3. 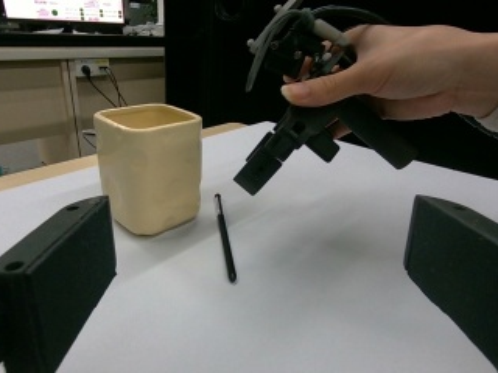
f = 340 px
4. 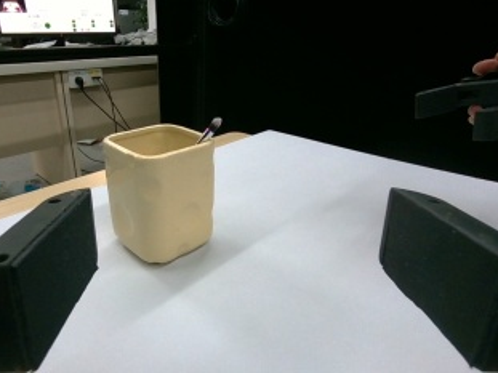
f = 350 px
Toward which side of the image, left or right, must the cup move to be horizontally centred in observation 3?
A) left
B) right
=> B)
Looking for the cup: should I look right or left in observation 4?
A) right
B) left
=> B)
